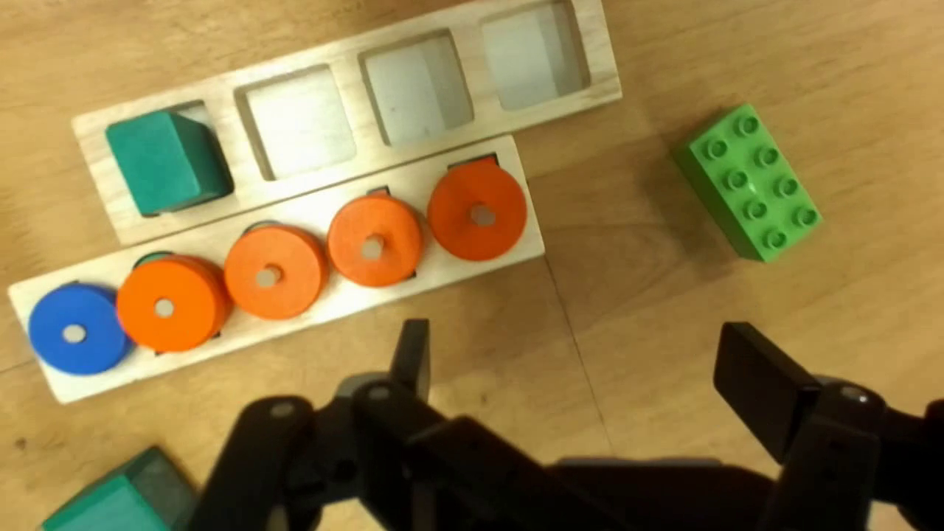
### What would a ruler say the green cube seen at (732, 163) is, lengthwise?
Around 0.06m.

